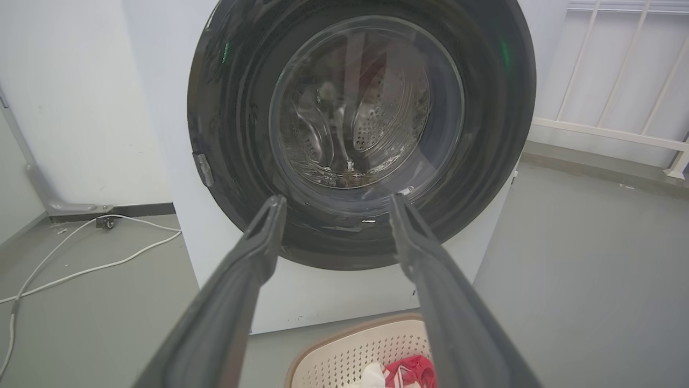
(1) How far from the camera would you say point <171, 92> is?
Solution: 0.330 m
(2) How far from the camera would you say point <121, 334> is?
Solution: 0.625 m
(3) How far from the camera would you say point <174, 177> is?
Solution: 0.382 m
